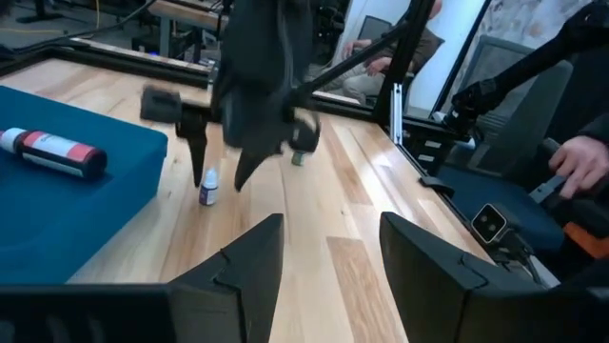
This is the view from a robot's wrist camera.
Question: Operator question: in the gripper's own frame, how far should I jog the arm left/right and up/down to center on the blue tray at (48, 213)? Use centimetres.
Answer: The alignment correction needed for the blue tray at (48, 213) in gripper coordinates is 25.2 centimetres to the left and 7.6 centimetres down.

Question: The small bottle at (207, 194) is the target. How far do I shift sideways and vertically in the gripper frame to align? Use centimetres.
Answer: Shift 12.2 centimetres to the left and 8.4 centimetres down.

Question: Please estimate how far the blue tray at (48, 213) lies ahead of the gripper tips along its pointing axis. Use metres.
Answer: Roughly 0.157 metres.

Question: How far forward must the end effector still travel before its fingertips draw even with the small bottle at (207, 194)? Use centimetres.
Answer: 21.9 centimetres from the fingertips.

